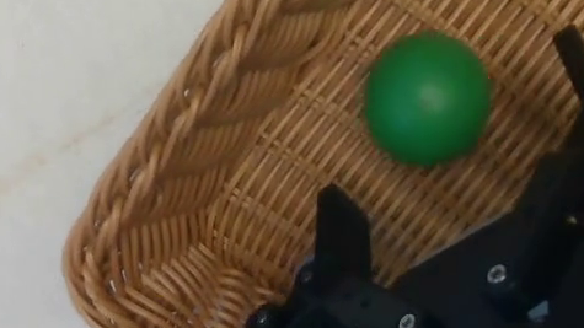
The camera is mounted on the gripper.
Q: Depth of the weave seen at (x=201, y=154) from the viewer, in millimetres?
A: around 272mm
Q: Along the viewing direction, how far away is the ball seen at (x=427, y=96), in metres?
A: around 0.251m
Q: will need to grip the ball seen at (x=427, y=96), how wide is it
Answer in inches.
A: around 1.8in
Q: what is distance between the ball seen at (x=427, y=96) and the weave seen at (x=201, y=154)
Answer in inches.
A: around 3.3in
